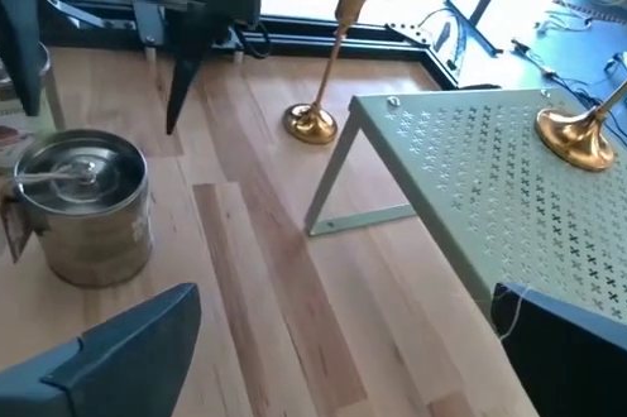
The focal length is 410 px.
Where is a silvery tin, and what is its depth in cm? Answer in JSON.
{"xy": [82, 209], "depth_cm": 25.1}
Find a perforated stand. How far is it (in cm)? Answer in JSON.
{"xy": [536, 228], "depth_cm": 24.6}
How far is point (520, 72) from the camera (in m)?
2.83
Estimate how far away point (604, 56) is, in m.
3.44
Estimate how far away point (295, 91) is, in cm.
52.6
